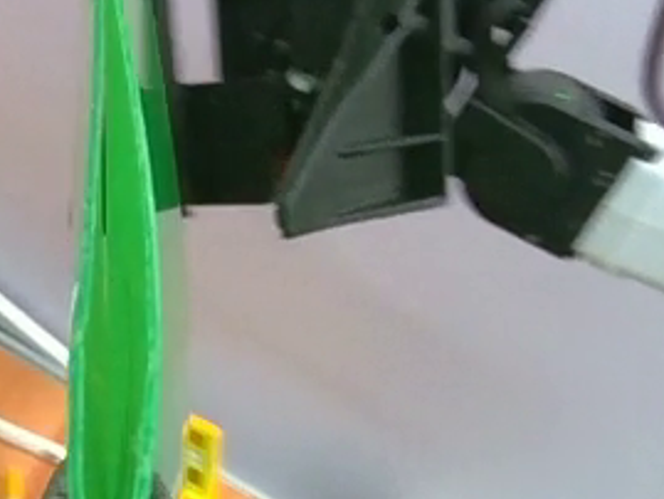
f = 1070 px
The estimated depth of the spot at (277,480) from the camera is 946 mm.
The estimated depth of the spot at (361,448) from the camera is 928 mm.
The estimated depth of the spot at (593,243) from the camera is 485 mm.
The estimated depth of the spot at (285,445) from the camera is 932 mm.
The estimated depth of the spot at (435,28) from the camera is 387 mm.
